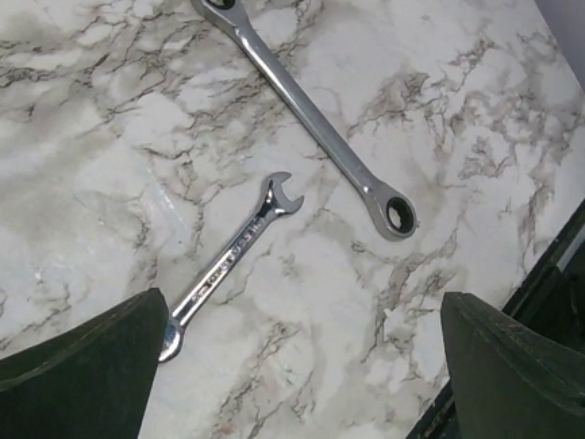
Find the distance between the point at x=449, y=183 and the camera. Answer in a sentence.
Its depth is about 45.6 centimeters.
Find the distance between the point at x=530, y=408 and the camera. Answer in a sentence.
Its depth is about 8.7 centimeters.
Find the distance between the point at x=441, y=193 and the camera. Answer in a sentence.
Its depth is about 44.5 centimeters.
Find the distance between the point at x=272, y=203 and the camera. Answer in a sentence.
Its depth is about 34.1 centimeters.
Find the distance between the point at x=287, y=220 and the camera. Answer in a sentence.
Its depth is about 34.9 centimeters.
